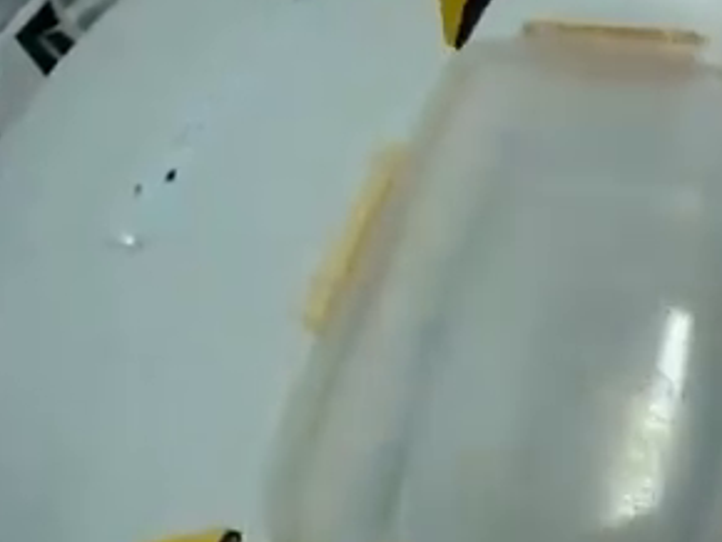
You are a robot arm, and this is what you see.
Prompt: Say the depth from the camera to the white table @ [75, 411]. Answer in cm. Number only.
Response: 26.7

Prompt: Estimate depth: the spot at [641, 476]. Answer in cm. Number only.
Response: 13.7

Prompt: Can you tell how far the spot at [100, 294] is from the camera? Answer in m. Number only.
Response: 0.308

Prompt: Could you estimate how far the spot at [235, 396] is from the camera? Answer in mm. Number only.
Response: 220

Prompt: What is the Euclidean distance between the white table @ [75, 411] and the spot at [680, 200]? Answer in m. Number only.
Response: 0.324

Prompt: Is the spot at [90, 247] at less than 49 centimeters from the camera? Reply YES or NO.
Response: YES.

